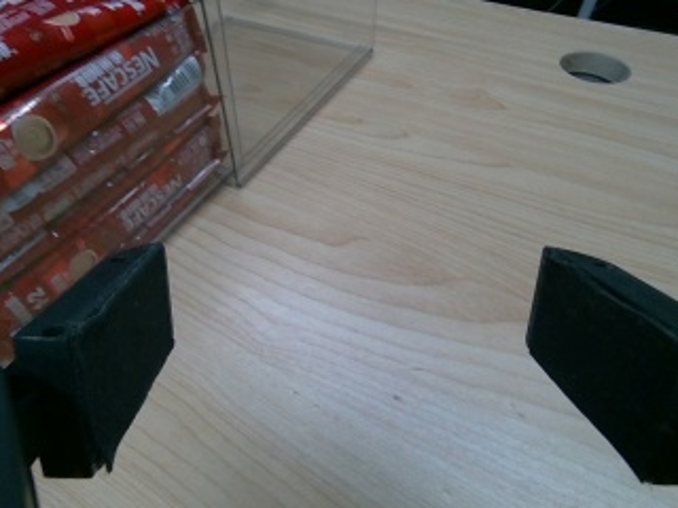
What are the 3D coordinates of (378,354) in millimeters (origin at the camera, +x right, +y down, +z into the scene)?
(16, 43, 197)

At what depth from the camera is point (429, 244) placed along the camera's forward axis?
0.783ft

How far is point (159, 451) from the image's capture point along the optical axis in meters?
0.168

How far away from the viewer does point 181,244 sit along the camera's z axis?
23.5 centimetres

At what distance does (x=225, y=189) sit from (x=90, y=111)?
0.102m

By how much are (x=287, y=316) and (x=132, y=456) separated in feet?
0.271

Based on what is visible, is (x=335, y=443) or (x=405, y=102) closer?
(x=335, y=443)

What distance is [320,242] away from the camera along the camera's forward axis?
0.238 meters

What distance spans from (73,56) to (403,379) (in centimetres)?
17.8

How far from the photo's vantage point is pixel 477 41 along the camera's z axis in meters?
0.387

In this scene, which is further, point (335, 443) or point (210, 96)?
point (210, 96)

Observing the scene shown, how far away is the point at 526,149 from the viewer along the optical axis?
0.292 metres

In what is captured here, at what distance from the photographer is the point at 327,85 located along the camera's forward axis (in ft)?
1.059

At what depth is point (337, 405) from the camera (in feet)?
0.598

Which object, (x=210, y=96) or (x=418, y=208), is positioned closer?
(x=210, y=96)

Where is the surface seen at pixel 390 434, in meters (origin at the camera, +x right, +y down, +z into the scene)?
(0.019, 0.068, 0.175)

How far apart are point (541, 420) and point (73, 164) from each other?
204mm
